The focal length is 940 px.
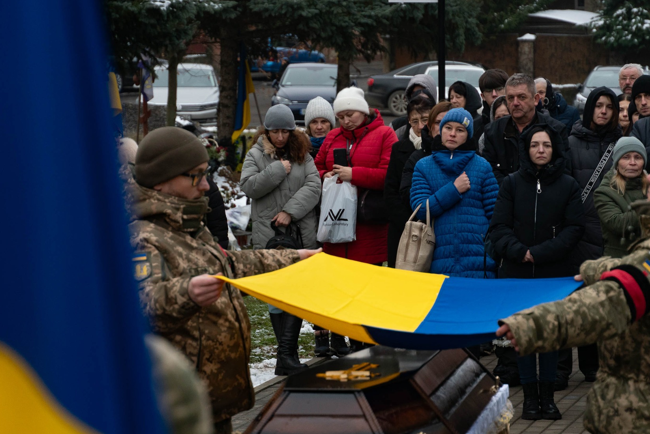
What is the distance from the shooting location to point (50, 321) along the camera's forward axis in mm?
895

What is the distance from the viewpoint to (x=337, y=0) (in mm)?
17982

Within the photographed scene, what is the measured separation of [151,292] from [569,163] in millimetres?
4852

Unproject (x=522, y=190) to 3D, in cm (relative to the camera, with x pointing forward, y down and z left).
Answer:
(690, -20, -145)

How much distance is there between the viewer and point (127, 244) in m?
0.96

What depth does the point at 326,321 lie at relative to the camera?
399cm

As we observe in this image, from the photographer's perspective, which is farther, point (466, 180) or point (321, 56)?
point (321, 56)

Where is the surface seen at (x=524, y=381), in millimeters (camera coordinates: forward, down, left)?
(6995, 1231, -1499)

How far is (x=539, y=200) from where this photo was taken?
6.86 m

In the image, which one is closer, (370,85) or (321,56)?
(370,85)

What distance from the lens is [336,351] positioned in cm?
856

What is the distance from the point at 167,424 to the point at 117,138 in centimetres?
54

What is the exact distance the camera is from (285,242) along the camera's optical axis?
731 cm

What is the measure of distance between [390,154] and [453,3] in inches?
505

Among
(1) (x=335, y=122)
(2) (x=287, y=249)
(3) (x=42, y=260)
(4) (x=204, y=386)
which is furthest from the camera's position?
(1) (x=335, y=122)

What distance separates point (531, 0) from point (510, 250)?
36250 millimetres

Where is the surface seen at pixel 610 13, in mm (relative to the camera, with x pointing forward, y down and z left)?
(37270, -8022, -11306)

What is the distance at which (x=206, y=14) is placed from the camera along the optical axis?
18221mm

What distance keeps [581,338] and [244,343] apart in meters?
1.38

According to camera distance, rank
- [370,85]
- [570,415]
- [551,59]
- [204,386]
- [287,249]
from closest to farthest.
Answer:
[204,386]
[287,249]
[570,415]
[370,85]
[551,59]

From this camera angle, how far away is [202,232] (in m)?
4.01

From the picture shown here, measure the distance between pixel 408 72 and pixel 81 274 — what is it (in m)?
29.9

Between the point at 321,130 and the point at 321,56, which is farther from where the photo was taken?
the point at 321,56
